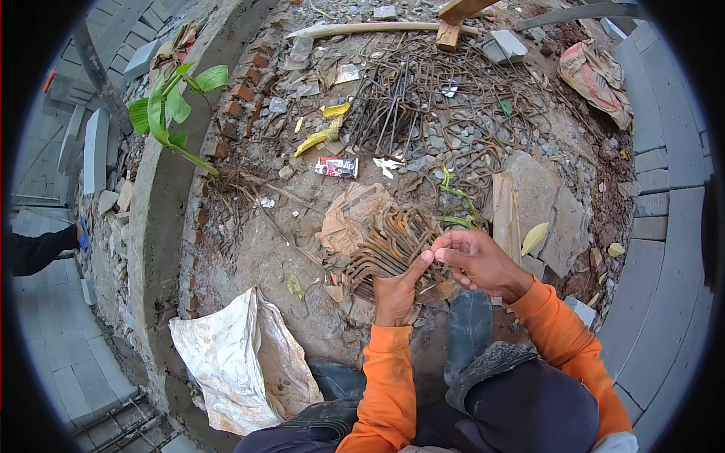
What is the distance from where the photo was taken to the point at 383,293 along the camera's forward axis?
32.7cm

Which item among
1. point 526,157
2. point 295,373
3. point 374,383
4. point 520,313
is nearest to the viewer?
point 520,313

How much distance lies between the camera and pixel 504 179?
1.406 feet

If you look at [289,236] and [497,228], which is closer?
[497,228]

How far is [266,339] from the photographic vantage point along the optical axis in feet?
1.828

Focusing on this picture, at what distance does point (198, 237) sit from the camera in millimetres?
591

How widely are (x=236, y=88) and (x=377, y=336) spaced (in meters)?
0.776

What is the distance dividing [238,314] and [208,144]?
52.3 centimetres

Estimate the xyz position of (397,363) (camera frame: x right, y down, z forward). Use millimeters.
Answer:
(49, 205, 322)

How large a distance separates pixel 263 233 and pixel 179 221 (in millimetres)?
304

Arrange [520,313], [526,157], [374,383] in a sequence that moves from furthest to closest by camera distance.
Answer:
[526,157] > [374,383] > [520,313]

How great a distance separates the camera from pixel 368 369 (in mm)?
325

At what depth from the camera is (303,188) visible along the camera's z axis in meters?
0.607

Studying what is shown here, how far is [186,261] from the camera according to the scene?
58.7 centimetres

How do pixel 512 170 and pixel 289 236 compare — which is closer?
pixel 512 170

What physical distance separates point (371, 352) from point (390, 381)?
2.33 inches

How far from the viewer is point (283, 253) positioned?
574 millimetres

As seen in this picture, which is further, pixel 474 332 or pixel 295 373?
pixel 295 373

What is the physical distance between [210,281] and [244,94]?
2.033 feet

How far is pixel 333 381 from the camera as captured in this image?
50.9 centimetres

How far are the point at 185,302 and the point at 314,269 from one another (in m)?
0.513

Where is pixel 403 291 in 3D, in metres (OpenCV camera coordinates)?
(0.053, 0.083, 0.318)

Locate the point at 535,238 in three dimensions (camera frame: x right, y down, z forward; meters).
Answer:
(0.405, 0.013, 0.448)
